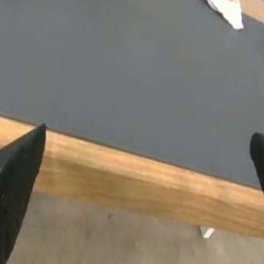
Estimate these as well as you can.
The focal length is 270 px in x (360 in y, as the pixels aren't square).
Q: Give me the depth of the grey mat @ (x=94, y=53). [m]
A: 0.203 meters.
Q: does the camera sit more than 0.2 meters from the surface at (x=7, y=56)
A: No.
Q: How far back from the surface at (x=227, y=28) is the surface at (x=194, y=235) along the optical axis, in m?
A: 0.798 meters.
